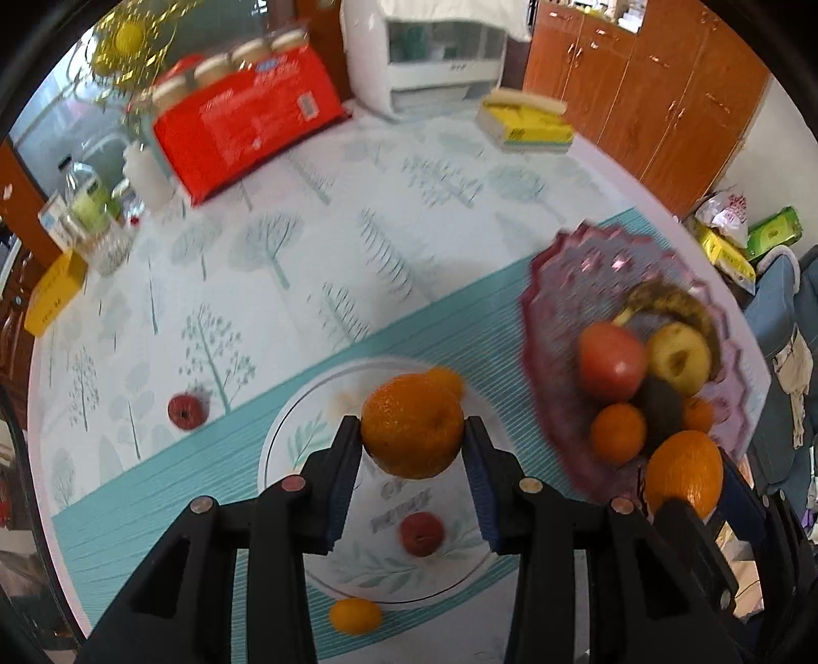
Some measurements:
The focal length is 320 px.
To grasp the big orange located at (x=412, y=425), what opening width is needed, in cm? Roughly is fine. Close to 4 cm.
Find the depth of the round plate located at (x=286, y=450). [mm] Approximately 225 mm.
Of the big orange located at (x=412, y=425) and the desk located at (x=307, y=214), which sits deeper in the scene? It would be the desk.
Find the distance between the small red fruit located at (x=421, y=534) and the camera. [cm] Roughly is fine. It's roughly 18 cm from the lens.
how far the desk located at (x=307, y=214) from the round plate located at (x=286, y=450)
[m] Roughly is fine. 0.26 m
